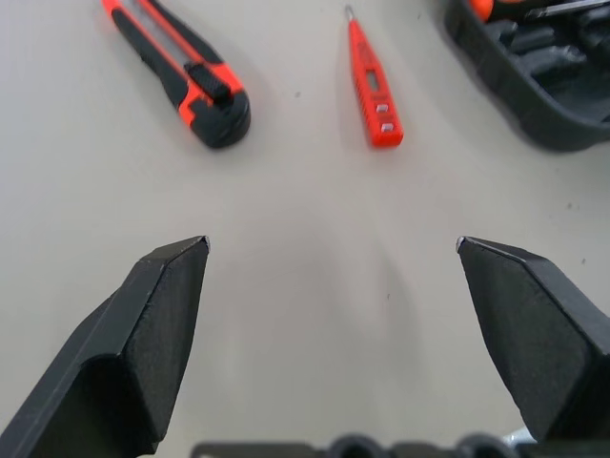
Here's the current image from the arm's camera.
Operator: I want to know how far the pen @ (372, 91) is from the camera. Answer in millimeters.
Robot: Approx. 209 millimeters
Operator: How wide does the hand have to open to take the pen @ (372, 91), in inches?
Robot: Approx. 0.7 inches
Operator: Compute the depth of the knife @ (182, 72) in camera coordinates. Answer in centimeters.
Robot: Approx. 20.0 centimeters
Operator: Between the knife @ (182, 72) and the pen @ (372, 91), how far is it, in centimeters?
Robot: Approx. 10.4 centimeters
